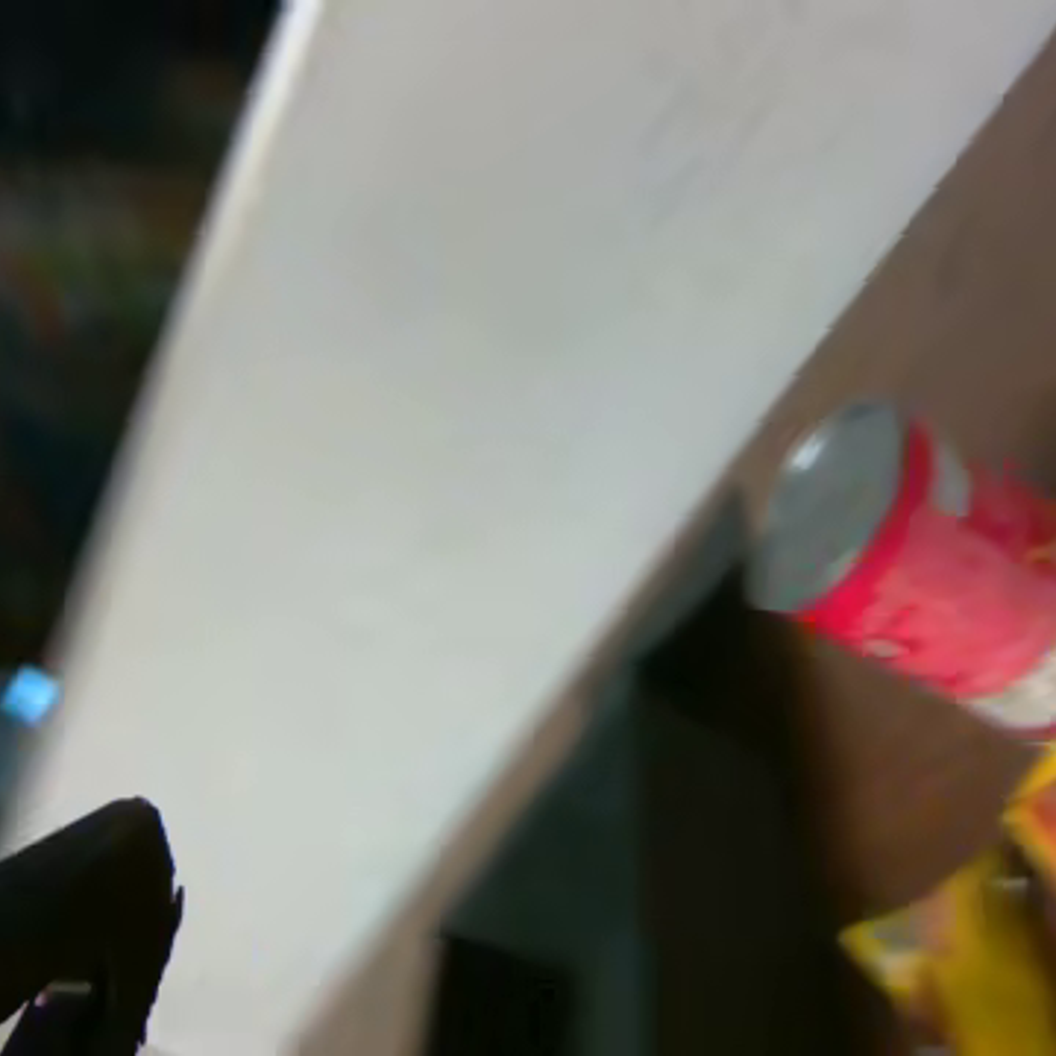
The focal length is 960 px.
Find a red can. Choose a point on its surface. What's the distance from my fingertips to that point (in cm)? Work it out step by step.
Where the fingertips would meet: at (617, 872), depth ≈ 9.5 cm
Red can: at (904, 561), depth ≈ 24.7 cm
Ahead = object depth - fingertip depth = 24.7 - 9.5 = 15.2 cm
Right of the fingertips ≈ 7.4 cm
Down from the fingertips ≈ -2.5 cm
Distance = √(ahead² + right² + down²) = √(15.2² + 7.4² + (-2.5)²) = 17.1 cm
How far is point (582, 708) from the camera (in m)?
0.694
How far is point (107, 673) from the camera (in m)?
0.813
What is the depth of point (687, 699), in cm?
40.4
